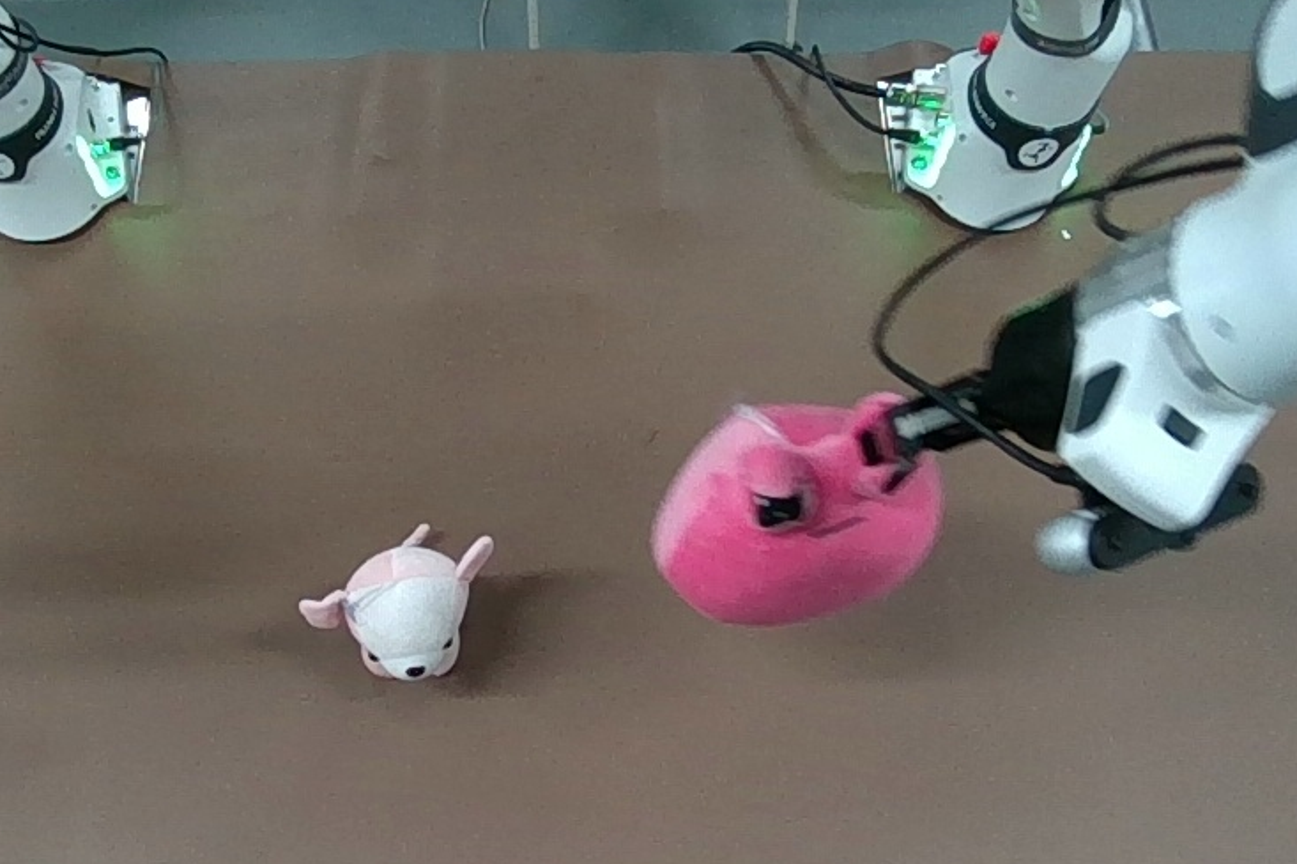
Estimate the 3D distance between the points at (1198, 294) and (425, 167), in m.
1.000
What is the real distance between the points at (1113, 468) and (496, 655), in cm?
70.5
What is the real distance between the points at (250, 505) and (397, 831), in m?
0.361
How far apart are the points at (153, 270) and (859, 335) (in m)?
0.766
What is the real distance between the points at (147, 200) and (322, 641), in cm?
56.7
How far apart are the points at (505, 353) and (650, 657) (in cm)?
36.3
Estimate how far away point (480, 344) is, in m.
1.234
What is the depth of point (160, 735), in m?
1.094
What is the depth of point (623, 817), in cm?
106.0
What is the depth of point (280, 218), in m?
1.303
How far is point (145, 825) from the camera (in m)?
1.063
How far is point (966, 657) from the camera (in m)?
1.106
